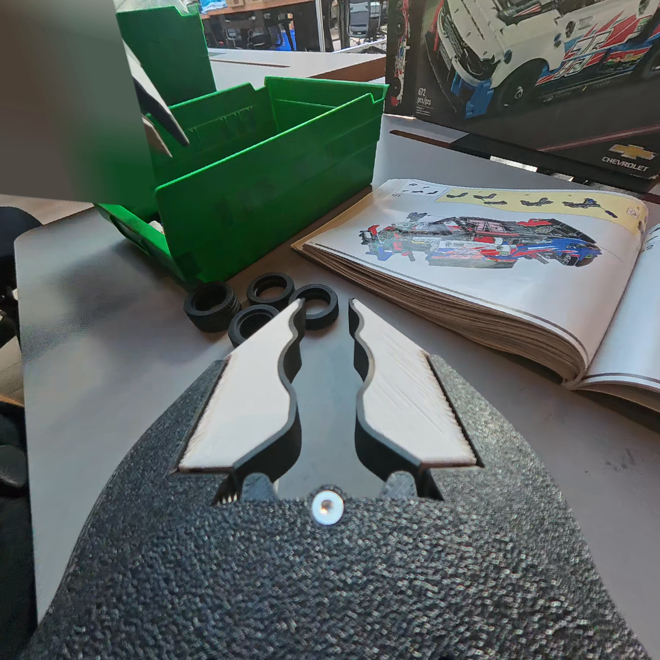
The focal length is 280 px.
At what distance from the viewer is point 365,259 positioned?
244 millimetres

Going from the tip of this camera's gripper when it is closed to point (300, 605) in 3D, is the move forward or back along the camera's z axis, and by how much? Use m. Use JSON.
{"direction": "back", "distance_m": 0.112}

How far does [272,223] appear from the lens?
28.2cm

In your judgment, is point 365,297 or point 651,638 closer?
point 651,638

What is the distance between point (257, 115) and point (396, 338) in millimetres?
459

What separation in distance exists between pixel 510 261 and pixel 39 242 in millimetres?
550

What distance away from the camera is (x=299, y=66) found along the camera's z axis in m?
0.61

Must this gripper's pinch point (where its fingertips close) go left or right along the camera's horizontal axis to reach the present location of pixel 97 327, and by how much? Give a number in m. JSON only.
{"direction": "left", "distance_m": 0.215}

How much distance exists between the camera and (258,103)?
1.319 ft

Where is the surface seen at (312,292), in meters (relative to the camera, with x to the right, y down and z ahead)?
(-0.016, -0.033, 0.247)

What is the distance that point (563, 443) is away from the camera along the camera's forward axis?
160mm

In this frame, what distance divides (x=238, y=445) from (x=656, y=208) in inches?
17.79

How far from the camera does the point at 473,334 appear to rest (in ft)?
0.67

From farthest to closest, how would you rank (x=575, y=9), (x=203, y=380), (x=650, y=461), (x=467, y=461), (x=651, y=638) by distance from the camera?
(x=575, y=9), (x=650, y=461), (x=651, y=638), (x=203, y=380), (x=467, y=461)

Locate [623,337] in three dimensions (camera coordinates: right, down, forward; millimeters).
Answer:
(182, 4, 172)

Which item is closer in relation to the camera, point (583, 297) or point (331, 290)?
point (583, 297)

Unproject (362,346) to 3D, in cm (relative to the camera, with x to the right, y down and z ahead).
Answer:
(1.2, 0.6, 10.1)

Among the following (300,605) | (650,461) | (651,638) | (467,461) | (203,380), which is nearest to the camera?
(300,605)

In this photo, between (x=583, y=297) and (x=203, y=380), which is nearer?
(x=203, y=380)

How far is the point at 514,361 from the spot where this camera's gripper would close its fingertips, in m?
0.14

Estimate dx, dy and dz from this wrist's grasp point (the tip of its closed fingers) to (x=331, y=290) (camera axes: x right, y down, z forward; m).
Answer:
(0.002, -0.020, 0.085)

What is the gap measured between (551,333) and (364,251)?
15.2 centimetres

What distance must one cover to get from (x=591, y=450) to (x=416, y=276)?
0.15 m

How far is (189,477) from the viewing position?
0.06 metres

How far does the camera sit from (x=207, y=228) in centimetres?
23.0

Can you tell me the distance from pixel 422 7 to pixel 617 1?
26.0 centimetres

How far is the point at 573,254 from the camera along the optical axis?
200mm
